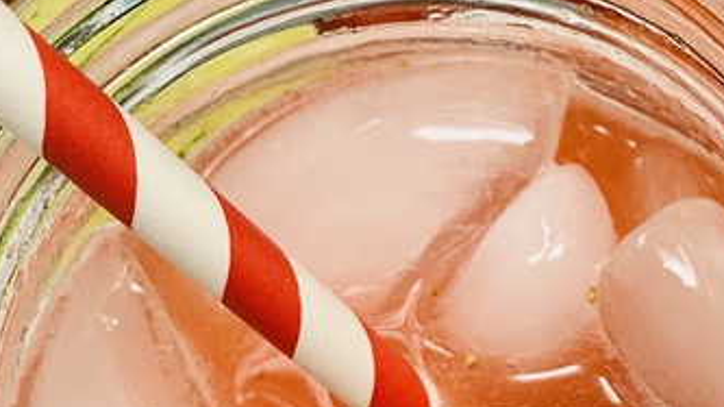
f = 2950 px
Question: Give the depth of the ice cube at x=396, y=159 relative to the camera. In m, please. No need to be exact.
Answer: 0.25m or so.

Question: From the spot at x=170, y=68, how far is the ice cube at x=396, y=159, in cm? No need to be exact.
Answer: They're about 2cm apart.

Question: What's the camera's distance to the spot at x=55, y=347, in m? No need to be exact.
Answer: About 0.24m.

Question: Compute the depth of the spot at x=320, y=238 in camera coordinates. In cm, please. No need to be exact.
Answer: 25cm or so.

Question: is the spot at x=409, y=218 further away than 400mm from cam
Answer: No

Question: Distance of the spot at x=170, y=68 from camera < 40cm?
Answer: Yes

